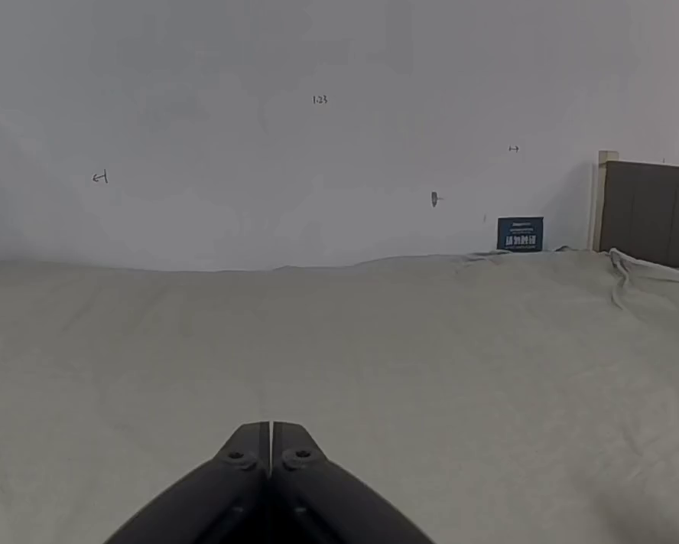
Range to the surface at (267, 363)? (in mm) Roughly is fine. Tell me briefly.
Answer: 623 mm.
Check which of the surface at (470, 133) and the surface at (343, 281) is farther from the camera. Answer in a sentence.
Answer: It would be the surface at (470, 133).
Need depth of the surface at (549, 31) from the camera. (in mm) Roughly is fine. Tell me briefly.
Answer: Roughly 1177 mm from the viewpoint.
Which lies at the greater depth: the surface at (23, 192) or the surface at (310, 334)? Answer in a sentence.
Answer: I think the surface at (23, 192).
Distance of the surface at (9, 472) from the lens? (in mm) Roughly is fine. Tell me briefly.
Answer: Close to 326 mm.
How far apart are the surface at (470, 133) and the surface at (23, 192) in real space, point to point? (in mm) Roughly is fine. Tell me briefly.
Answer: Looks like 1372 mm.
